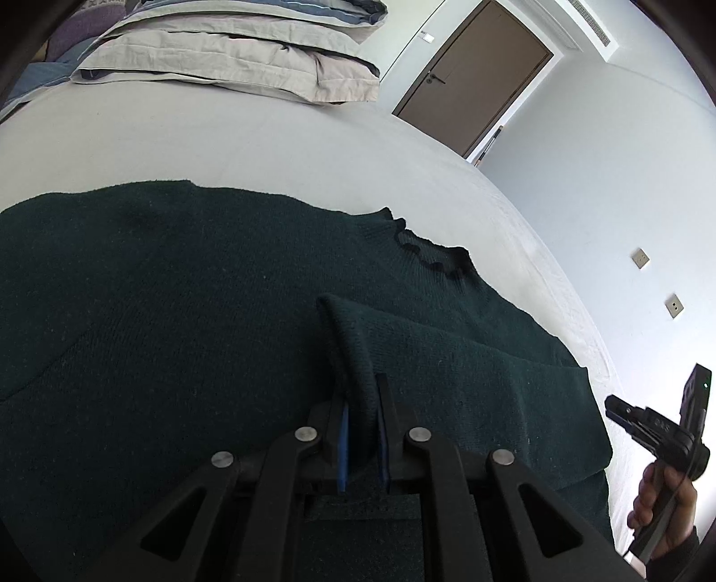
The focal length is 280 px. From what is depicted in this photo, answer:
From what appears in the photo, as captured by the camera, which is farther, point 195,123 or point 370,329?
point 195,123

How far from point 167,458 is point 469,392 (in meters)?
0.157

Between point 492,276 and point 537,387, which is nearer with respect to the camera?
point 537,387

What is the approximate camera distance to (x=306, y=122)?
0.354 metres

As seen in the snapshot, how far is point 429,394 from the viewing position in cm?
13.7

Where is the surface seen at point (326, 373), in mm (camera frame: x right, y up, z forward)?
(-15, -29, 121)

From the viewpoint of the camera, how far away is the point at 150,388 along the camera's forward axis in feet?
0.239

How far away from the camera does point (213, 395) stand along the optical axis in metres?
0.085

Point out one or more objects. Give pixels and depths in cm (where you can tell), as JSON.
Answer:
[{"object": "brown door", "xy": [474, 90], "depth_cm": 184.7}, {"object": "folded quilt", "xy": [232, 57]}, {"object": "dark green sweater", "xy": [179, 322], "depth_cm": 9.3}]

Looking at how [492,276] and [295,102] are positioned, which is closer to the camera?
[492,276]

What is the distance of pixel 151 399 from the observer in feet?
0.233

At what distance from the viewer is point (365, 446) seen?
9.9 centimetres

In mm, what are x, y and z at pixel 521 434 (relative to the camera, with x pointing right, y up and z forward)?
(114, -87, 155)

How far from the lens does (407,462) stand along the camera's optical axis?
71 mm

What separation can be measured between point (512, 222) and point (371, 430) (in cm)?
78.1

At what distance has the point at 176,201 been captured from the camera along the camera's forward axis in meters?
0.125

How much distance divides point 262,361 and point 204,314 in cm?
3.1

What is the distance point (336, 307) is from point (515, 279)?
0.351 m
